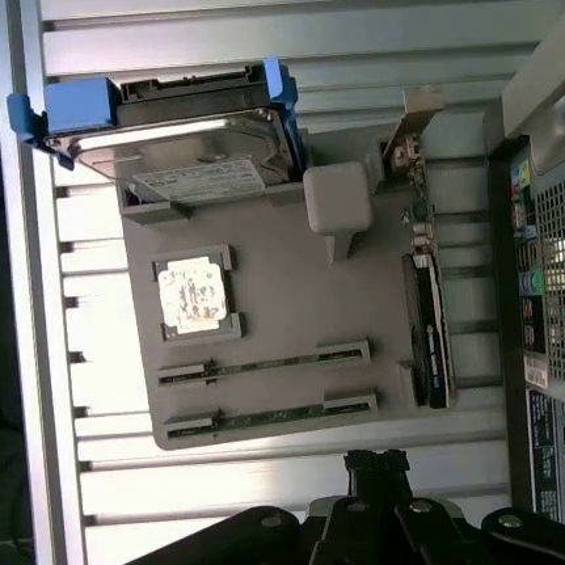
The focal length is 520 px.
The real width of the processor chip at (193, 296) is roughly 0.044 m.
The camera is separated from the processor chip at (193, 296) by 0.348 m.
